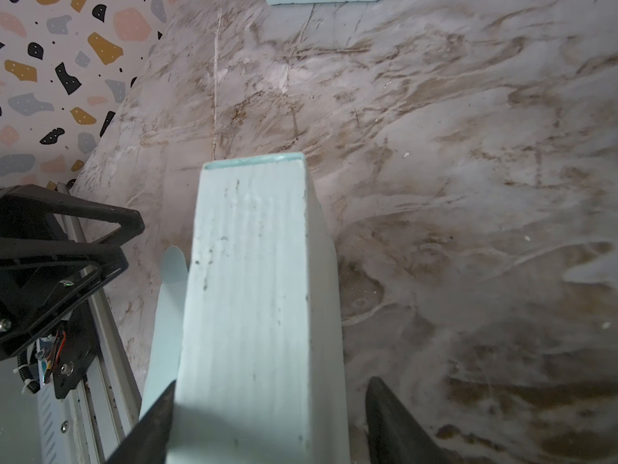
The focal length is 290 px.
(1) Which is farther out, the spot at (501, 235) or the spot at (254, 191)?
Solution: spot at (501, 235)
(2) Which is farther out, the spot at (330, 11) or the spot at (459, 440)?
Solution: spot at (330, 11)
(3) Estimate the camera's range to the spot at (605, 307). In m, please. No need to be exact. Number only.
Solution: 0.13
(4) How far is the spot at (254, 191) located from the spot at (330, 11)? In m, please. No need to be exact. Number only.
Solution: 0.25
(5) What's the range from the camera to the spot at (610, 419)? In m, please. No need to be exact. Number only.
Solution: 0.12
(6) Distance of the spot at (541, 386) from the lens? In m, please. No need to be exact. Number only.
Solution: 0.13
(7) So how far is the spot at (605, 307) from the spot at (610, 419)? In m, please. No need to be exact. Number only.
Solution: 0.04
